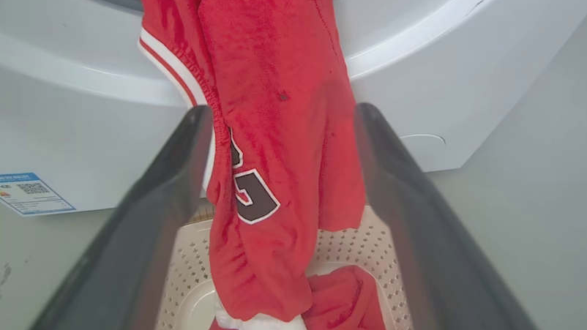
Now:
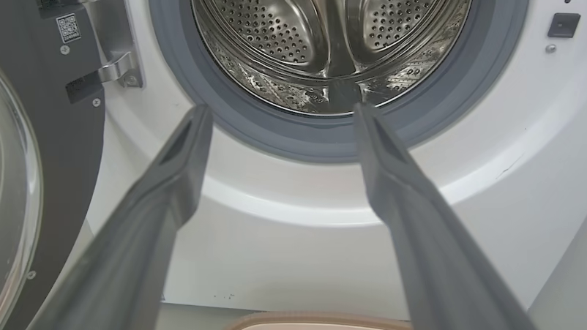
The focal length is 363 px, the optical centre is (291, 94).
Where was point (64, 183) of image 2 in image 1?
out of view
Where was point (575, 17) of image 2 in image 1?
out of view
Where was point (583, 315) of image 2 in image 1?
[522, 151]
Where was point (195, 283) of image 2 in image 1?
[105, 187]
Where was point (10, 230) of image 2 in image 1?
out of view
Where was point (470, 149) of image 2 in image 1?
out of view
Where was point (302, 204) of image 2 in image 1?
hidden
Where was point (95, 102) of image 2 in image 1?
out of view
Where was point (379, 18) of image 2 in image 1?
out of view
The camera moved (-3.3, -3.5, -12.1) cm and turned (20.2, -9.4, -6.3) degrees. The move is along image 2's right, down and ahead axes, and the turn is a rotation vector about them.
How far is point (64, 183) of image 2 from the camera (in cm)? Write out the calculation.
In image 1: out of view, so can't triangulate
Estimated depth: about 30.9 cm
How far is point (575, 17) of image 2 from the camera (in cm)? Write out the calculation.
In image 1: out of view, so can't triangulate
Estimated depth: about 31.2 cm
